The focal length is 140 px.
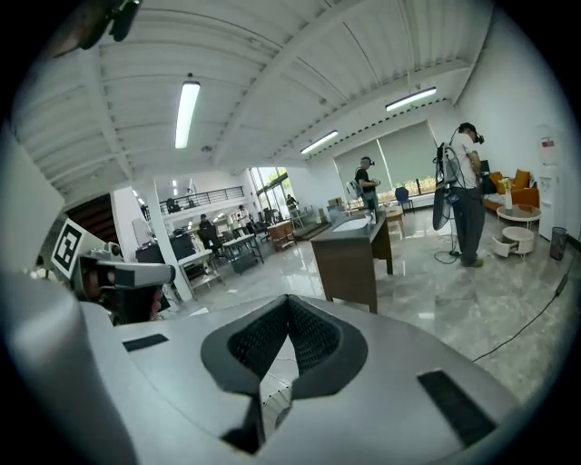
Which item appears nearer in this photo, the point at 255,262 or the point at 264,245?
the point at 255,262

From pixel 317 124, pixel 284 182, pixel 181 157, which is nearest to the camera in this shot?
pixel 181 157

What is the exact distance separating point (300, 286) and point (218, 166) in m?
3.370

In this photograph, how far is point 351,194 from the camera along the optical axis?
8.842 ft

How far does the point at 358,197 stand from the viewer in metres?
2.661

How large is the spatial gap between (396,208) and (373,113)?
2637 millimetres

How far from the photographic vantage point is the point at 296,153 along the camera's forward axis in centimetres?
452.1

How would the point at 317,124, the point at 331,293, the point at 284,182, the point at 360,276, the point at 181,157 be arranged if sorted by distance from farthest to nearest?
the point at 284,182
the point at 317,124
the point at 181,157
the point at 331,293
the point at 360,276

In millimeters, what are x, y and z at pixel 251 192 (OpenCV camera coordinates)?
(-1729, -1528, 5658)

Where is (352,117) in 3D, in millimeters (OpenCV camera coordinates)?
(1611, -2906, 2820)

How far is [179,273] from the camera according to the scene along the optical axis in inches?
88.22

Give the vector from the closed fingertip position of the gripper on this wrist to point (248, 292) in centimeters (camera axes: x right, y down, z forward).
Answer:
(-69.9, 100.9, 196.9)

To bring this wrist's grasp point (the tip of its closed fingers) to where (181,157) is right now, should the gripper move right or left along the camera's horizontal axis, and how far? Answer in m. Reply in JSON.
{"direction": "left", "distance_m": 2.418}

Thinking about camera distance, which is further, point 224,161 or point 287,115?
point 224,161

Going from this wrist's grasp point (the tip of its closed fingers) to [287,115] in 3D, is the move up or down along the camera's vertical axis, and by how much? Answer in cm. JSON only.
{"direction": "up", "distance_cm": 236.1}

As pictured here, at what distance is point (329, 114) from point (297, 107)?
916 mm

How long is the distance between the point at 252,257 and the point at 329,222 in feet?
11.011

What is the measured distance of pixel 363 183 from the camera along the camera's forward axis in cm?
244.8

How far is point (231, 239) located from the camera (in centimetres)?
373.7

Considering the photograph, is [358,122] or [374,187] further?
[358,122]

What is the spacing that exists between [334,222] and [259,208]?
3.127 m

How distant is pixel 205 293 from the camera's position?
238.4cm

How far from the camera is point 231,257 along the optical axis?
3.069m

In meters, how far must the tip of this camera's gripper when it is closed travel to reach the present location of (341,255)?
0.932

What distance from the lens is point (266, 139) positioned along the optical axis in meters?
3.033

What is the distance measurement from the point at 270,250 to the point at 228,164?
281.3 cm

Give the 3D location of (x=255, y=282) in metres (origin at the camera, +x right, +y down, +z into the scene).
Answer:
(-0.657, 1.006, 2.381)
